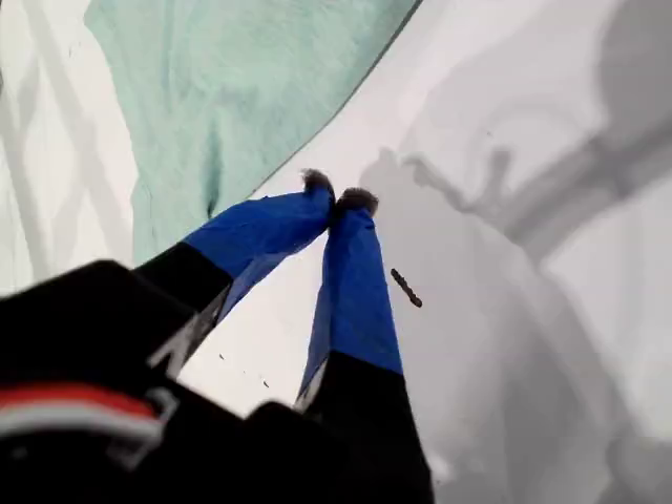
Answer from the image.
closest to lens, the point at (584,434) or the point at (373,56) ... The point at (584,434).
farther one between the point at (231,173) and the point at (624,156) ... The point at (231,173).
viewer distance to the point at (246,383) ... 26.6cm.
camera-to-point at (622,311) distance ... 14.4cm.
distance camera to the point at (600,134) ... 14.1cm.
